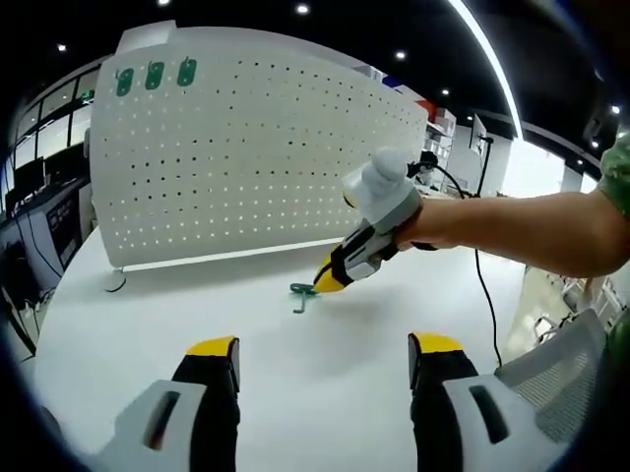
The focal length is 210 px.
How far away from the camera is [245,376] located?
0.565 ft

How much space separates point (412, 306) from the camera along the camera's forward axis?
1.006 ft

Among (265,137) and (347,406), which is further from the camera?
(265,137)

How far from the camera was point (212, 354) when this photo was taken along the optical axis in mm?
82

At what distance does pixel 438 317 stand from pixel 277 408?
0.907ft

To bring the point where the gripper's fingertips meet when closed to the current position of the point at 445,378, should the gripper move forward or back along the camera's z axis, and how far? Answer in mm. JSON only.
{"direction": "back", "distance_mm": 66}

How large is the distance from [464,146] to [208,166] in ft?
19.694

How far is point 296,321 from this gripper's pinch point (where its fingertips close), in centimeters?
14.5

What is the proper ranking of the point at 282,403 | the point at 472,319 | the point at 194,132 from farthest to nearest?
1. the point at 472,319
2. the point at 194,132
3. the point at 282,403

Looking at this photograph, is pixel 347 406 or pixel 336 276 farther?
pixel 336 276

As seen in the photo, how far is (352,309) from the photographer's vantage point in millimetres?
290

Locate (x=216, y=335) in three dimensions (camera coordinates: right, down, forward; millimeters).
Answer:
(-125, 114, 208)

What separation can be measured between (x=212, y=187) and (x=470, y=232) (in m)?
0.348

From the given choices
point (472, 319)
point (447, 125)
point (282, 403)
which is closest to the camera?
point (282, 403)

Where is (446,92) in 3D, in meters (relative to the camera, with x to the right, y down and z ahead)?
(2.636, -3.090, 2.915)

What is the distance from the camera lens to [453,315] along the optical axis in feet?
0.957

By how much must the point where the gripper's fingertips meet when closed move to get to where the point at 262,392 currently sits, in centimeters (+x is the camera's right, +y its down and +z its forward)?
(-5.5, 10.0, 3.5)

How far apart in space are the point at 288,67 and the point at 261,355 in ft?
1.331

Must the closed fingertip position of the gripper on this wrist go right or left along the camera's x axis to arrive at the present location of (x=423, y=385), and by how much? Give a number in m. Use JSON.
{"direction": "right", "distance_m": 0.045}

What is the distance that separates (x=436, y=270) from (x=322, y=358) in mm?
344

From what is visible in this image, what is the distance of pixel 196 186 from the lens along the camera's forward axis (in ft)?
0.883

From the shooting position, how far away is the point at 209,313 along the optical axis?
235mm

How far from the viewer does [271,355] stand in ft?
0.667

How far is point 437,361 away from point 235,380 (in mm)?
96

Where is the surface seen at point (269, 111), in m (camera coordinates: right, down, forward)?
(-0.079, -0.199, 0.270)

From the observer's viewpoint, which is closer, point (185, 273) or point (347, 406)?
point (347, 406)

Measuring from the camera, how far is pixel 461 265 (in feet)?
1.503
